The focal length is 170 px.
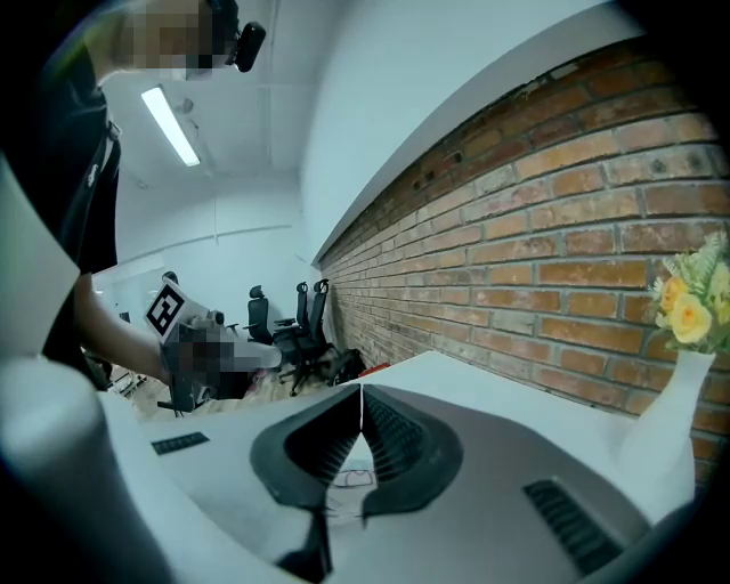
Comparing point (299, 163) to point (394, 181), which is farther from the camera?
point (299, 163)

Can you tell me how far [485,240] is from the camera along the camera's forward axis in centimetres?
38.2

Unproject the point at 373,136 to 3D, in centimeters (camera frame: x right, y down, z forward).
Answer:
(3.1, -57.9, 49.2)

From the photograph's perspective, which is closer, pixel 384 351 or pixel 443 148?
pixel 443 148

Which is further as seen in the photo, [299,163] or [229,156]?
[299,163]

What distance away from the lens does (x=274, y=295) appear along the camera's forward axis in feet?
7.96

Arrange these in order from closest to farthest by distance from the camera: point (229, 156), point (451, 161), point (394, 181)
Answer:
1. point (451, 161)
2. point (394, 181)
3. point (229, 156)

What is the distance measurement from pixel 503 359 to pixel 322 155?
162.2 cm

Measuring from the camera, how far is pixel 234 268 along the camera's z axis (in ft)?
7.07

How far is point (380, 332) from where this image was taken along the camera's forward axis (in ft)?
3.41

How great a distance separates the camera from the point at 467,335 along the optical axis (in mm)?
476

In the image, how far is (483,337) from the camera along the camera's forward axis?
425mm

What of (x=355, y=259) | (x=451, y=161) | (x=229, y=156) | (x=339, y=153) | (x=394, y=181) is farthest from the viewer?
(x=229, y=156)

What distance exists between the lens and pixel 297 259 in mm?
2537

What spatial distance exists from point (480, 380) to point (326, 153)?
1504 millimetres

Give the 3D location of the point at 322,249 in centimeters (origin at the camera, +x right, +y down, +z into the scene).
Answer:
(-43.2, -46.9, 167.6)

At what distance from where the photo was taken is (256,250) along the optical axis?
228.0cm

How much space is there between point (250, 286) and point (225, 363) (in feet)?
8.59

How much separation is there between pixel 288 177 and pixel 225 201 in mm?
1079

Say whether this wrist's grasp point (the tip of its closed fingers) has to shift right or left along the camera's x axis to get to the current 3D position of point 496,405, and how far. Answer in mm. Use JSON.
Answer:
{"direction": "right", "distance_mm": 298}

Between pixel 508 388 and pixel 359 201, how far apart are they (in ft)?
2.91

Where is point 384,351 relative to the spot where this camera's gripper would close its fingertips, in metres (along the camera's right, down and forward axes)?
(0.129, 0.291, 0.913)

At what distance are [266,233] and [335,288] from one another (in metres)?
1.51

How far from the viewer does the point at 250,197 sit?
2.18m

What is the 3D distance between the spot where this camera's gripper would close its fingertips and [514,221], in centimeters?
45.6

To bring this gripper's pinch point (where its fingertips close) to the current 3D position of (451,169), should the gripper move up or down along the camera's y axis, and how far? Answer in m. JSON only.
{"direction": "up", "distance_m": 0.431}

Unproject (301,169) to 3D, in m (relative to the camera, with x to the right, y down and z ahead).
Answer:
(-0.942, -1.881, 2.140)
